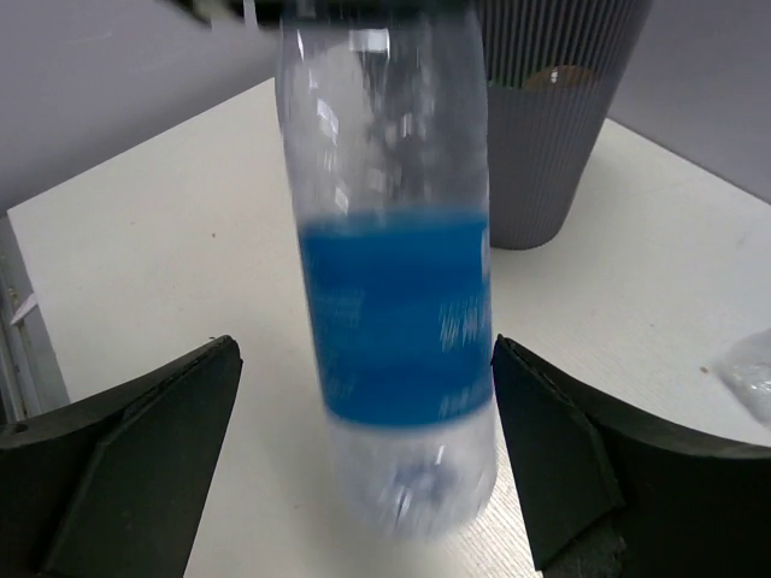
the bin at [548, 121] distance along gripper axis: 10 inches
the bin at [548, 121] lateral offset from jaws: right: 5 inches
gripper tip distance to the blue-labelled bottle at [398, 313]: 1 inch
